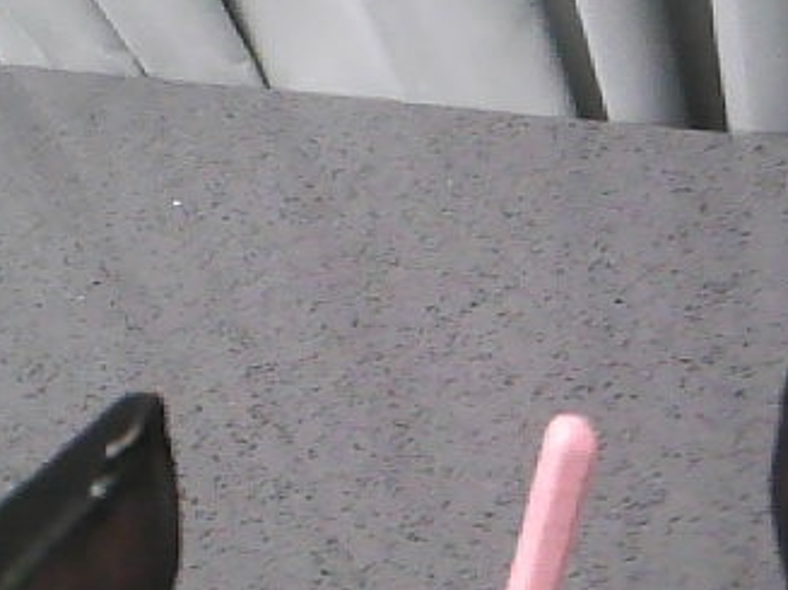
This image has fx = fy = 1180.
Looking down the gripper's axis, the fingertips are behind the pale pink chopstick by 0.045 metres.
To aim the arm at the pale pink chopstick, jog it 0.009 metres to the right and 0.034 metres down.
